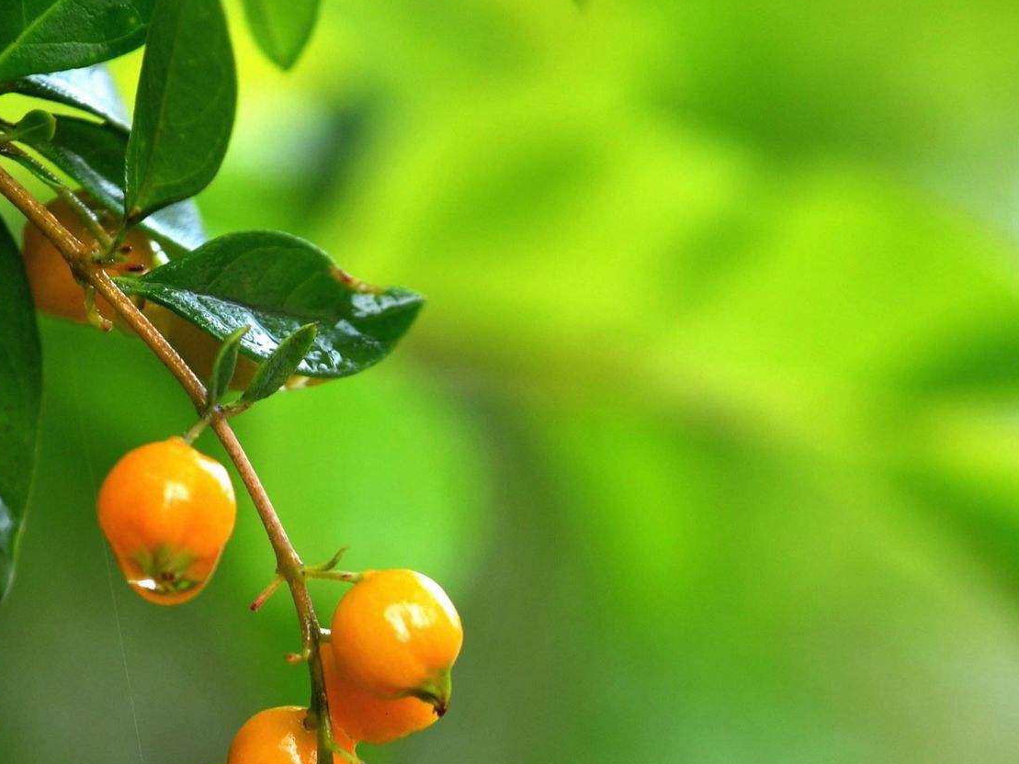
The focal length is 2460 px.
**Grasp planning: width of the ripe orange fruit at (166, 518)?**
0.01 m.

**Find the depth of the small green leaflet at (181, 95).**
0.19 m.

